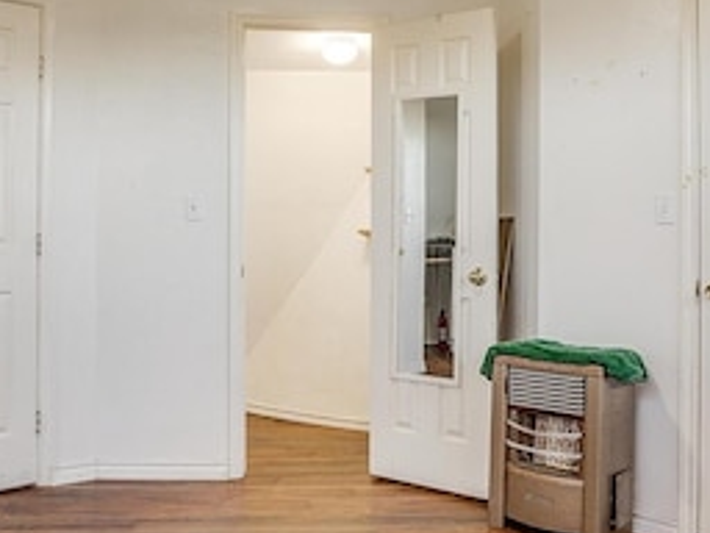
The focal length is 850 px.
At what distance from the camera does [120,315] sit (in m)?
3.70

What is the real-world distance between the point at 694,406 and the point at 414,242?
128 centimetres

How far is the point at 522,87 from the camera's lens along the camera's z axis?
3.66 meters

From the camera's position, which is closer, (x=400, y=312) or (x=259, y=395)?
(x=400, y=312)

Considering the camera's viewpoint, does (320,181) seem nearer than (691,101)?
No

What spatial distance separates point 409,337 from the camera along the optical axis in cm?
384

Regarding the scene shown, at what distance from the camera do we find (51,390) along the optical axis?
360cm

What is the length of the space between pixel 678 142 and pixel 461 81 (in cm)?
91

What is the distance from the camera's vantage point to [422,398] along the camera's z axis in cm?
378

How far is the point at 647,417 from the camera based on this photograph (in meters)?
3.28

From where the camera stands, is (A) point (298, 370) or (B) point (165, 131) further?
(A) point (298, 370)

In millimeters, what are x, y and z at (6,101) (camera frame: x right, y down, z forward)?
(-1461, -691, 3413)

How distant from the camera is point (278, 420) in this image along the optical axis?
5.18 m

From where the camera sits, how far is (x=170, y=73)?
145 inches

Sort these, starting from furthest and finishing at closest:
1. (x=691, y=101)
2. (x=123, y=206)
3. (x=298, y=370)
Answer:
(x=298, y=370) > (x=123, y=206) > (x=691, y=101)

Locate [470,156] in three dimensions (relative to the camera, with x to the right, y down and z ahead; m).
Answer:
(0.47, -0.46, 3.61)

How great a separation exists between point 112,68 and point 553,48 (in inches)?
73.5

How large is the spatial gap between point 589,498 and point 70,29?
279 centimetres

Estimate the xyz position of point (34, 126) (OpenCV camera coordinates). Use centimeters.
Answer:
(-137, -60, 350)

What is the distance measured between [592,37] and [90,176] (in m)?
2.16

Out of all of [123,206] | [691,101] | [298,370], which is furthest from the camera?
[298,370]

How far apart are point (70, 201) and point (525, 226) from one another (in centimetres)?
195

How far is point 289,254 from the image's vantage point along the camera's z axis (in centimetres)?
525
